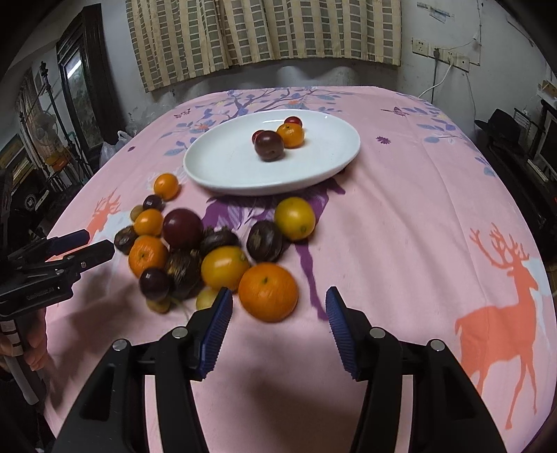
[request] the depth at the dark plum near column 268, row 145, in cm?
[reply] About 26.6 cm
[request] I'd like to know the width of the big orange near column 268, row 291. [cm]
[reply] About 4.4 cm
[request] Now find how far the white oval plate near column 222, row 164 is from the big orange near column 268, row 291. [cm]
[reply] About 23.0 cm
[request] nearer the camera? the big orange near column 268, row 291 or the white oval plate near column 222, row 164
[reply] The big orange
